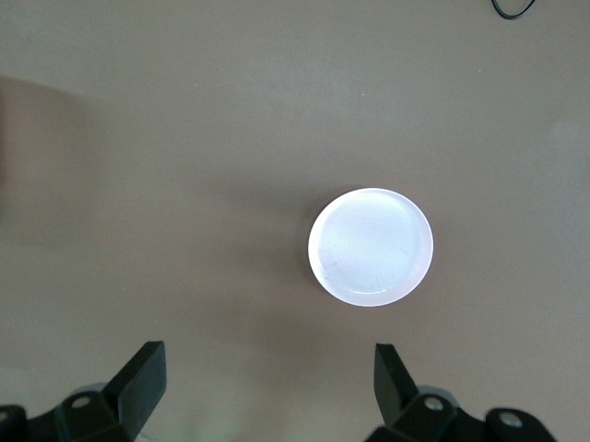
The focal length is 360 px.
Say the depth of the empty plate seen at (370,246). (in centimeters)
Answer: Roughly 54.2 cm from the viewpoint.
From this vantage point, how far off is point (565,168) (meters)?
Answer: The depth is 0.504 m.
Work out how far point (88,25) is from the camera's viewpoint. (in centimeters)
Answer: Around 50.2 cm.
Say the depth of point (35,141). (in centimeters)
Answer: About 54.5 cm.
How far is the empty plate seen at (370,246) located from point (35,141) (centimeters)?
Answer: ~54.0 cm
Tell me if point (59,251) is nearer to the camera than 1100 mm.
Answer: yes
